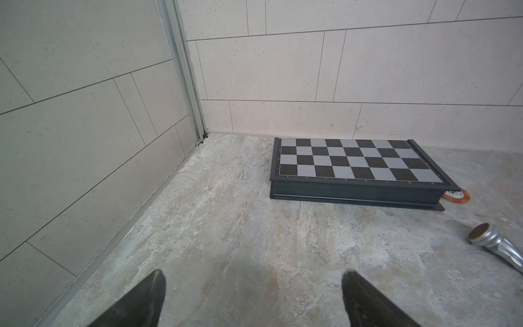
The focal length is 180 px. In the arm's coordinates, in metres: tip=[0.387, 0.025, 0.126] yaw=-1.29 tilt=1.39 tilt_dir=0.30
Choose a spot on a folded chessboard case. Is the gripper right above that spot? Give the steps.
Folded chessboard case: at (353, 169)
Where the gripper would land: below the image
Offset right in the image ~ 0.154 m
Offset up in the image ~ 0.184 m
Image right, in the arm's axes = (cos(yaw), sin(yaw)) = (cos(-1.29), sin(-1.29)) = (0.277, -0.961)
Image up, in the arm's axes = (-sin(yaw), cos(yaw)) = (0.961, 0.277)
Move = offset right * image right + offset up * image up = 0.154 * (0.277, -0.961) + 0.184 * (0.961, 0.277) = (0.219, -0.097) m
Target = tip + move = (0.387, 0.025) + (0.219, -0.097) = (0.606, -0.072) m
Distance to move = sqrt(0.219**2 + (-0.097)**2) = 0.240 m
Lined up (within 0.02 m)? 0.240 >= 0.02, so no
